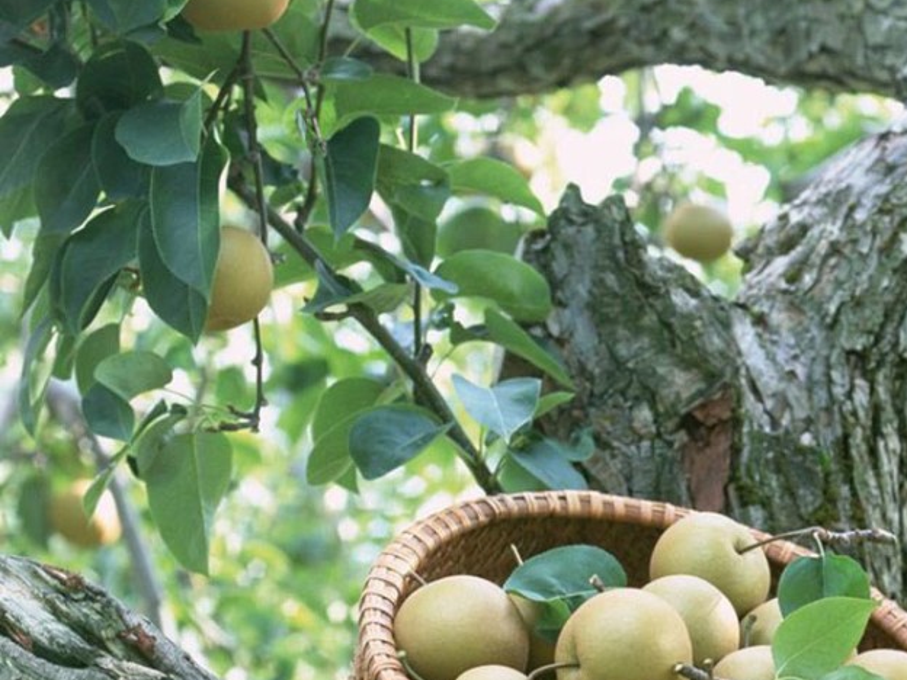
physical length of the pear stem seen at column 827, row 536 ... 0.11 m
